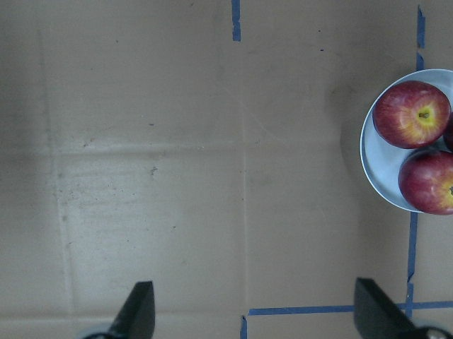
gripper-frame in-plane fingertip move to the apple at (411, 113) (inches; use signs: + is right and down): +7.4, -3.9
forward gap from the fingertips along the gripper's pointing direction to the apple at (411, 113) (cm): 21.5
